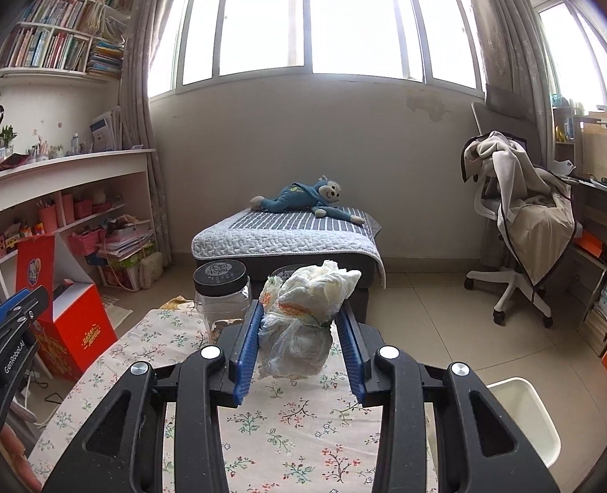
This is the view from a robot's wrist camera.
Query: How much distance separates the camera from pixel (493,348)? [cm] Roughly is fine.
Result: Maybe 65 cm.
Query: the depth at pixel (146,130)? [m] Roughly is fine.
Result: Approximately 1.02 m.
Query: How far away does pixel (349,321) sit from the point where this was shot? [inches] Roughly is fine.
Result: The camera is 4 in from pixel (349,321).
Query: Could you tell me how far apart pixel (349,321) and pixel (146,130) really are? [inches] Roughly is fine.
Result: They're about 57 in apart.
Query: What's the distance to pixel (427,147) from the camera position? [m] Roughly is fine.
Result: 1.06 m, roughly.
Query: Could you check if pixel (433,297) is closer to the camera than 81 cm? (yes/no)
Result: No
